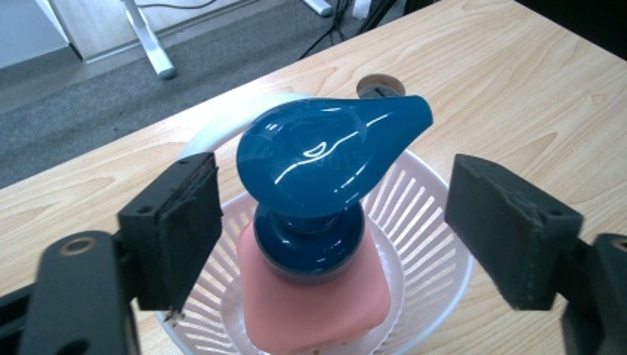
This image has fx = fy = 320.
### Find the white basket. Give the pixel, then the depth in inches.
(429,244), 6.9 inches

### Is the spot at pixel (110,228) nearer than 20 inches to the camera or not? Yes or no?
Yes.

